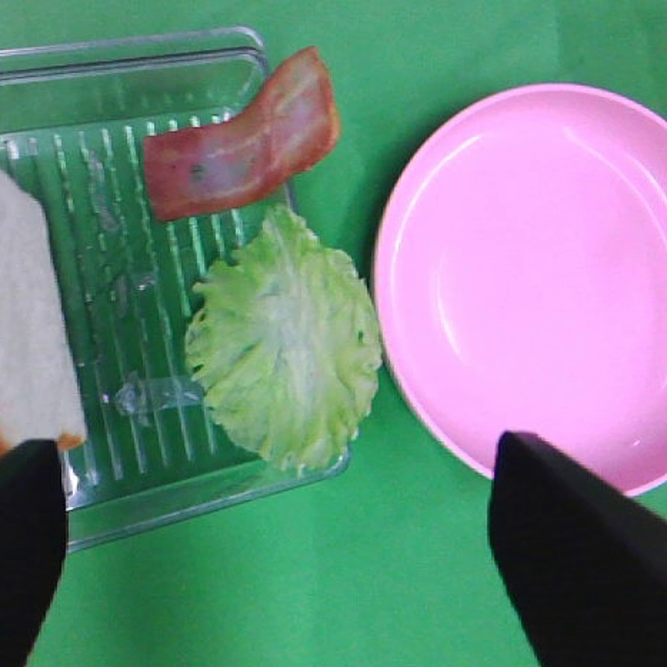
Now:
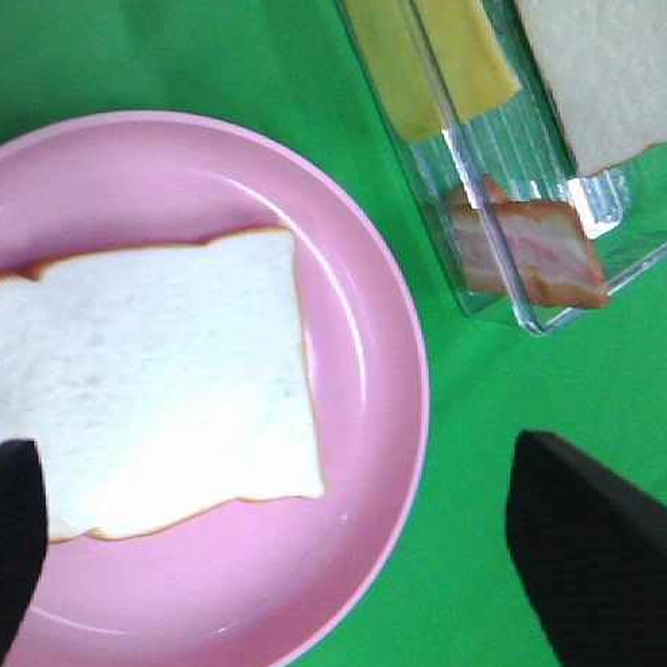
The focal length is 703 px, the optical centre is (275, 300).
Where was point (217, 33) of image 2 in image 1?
[611, 51]
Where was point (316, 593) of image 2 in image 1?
[646, 466]
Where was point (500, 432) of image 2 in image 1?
out of view
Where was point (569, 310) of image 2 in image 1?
out of view
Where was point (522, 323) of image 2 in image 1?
out of view
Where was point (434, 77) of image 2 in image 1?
out of view
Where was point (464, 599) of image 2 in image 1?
out of view
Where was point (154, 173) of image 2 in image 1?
[567, 131]
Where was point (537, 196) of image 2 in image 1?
out of view
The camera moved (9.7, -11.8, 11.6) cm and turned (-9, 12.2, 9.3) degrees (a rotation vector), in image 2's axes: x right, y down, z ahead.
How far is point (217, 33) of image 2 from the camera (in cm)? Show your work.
Same point in image 1: (611, 51)
Lens distortion: small
Corrected for the turn = (611, 51) rotated by (9, -12.2, -9.3) degrees = (407, -99)
Shift in x = 407 − 217 = 190 px
Pixels from centre = 407 − 275 = 132 px
Depth = (focal length × move right − pixels from centre × move ahead) / shift = (703 × 9.7 − 132 × 11.6) / 190 = (6819.1 − 1531.2) / 190 = 5287.9 / 190 = 27.8 cm
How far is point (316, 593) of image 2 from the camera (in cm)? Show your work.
Same point in image 1: (646, 466)
Lens distortion: small
Corrected for the turn = (646, 466) rotated by (9, -12.2, -9.3) degrees = (478, 300)
Shift in y = 300 − 593 = -293 px
Pixels from centre = 300 − 300 = 0 px
Depth = (focal length × move down − pixels from centre × move ahead) / shift = (703 × (-11.8) − 0 × 11.6) / (-293) = (-8295.4 − 0) / (-293) = -8295.4 / (-293) = 28.3 cm
